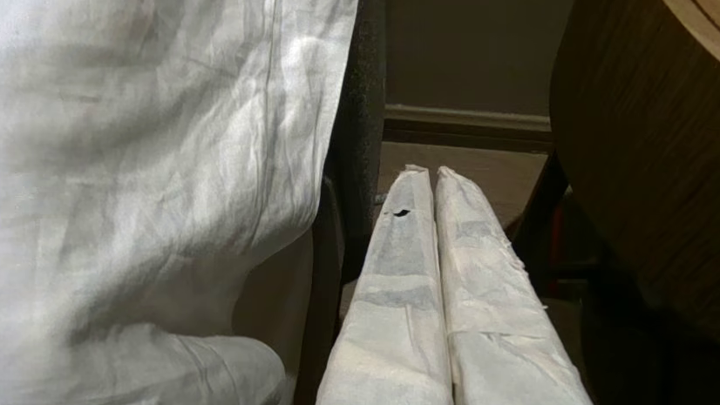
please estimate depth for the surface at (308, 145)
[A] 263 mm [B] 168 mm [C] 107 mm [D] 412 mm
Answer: [A]
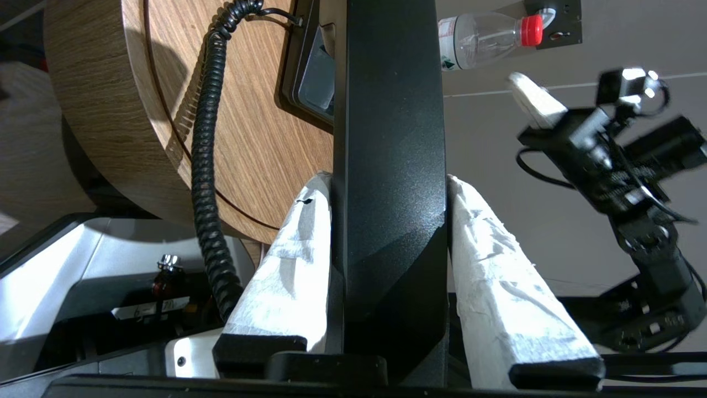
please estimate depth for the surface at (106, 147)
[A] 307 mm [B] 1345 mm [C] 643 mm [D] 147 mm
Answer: [A]
